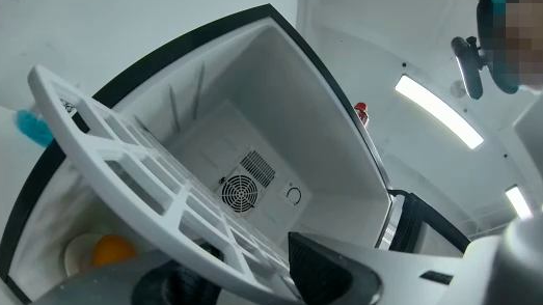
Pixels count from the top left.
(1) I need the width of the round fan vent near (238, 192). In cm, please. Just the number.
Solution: 7.5
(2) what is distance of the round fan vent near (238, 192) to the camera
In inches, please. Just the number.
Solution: 12.7
